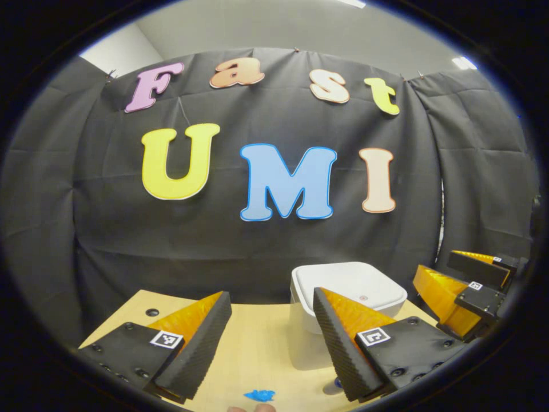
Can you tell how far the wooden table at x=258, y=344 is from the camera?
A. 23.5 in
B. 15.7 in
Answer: B
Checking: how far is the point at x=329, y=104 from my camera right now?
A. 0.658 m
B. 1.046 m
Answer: A
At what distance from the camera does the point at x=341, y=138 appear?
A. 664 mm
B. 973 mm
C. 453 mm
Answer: A
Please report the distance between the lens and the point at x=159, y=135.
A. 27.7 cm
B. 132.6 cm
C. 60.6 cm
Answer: C
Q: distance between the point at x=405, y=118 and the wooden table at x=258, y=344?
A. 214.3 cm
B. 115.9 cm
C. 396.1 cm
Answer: B
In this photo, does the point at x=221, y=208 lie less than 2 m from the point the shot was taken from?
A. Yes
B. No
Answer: A
